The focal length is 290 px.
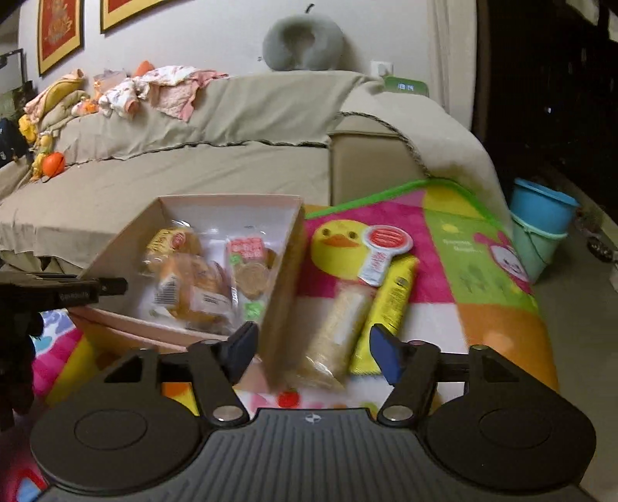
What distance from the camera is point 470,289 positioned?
10.97 inches

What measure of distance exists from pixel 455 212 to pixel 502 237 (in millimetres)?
88

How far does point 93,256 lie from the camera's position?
0.673 meters

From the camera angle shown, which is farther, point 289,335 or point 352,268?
point 352,268

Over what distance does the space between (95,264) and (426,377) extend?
11.56 inches

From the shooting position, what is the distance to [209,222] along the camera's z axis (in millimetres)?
345

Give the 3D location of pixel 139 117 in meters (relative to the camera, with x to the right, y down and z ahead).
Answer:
(-0.784, -0.648, 1.009)

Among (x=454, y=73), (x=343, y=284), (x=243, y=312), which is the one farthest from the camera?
(x=454, y=73)

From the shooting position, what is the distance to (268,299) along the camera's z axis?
187 mm

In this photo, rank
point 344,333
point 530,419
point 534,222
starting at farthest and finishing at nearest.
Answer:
point 534,222, point 344,333, point 530,419

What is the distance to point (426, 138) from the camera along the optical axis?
14.23 inches

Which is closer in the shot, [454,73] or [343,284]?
[343,284]

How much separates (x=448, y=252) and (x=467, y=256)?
0.026 metres

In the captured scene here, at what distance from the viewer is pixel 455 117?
63.5 centimetres

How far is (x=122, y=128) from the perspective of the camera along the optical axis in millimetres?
1052

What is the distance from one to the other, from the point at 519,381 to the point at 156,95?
1344mm

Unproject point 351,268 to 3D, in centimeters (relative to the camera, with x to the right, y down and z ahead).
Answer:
(4.2, 0.8, 31.5)

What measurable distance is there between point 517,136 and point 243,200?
0.879m

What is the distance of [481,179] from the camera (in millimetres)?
360

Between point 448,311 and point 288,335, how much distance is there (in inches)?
6.13

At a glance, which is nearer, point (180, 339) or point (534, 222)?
point (180, 339)

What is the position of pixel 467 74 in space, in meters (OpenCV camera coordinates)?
(0.388, -0.472, 0.537)

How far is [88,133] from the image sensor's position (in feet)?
3.578
